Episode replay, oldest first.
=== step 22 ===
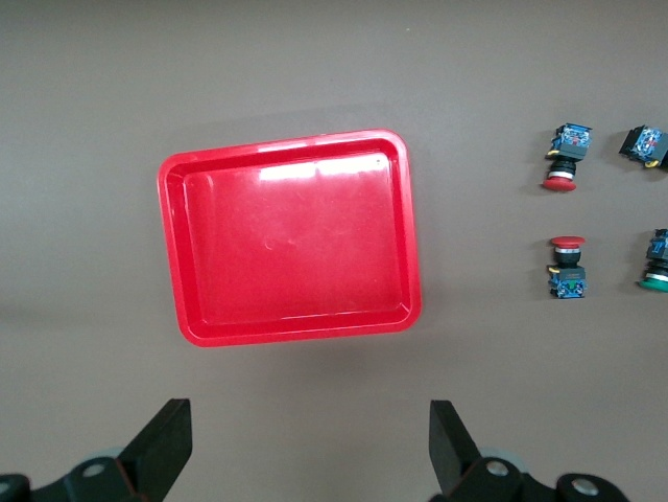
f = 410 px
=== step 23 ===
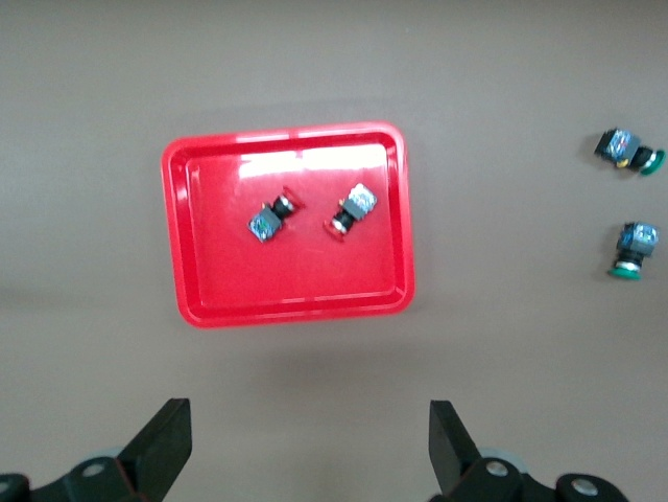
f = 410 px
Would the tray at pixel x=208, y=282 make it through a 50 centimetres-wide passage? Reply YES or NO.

YES

